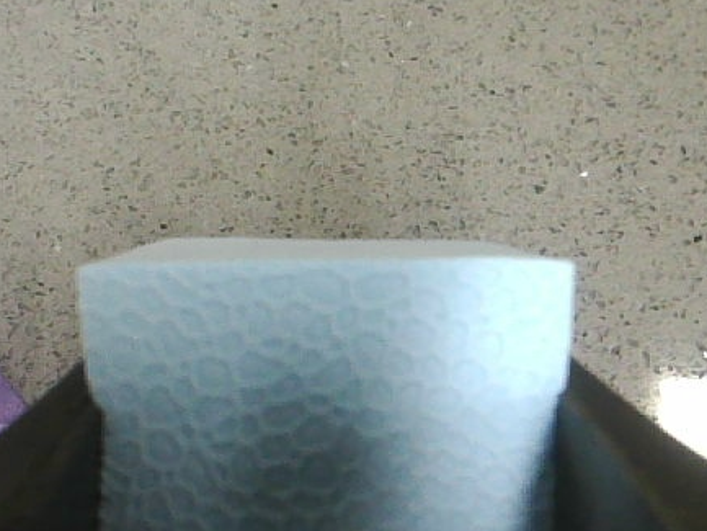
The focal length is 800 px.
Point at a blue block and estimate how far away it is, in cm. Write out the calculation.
Pixel: (329, 409)
Endpoints: (105, 438), (551, 438)
Size in pixels = 551 − 105 = 446 px
Actual size ≈ 5.3 cm
Distance = focal length × actual size / size in pixels = 800 × 5.3 / 446 = 9.5 cm
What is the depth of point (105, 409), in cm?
9.4
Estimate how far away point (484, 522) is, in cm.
9.6
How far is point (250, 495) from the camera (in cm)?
9.4
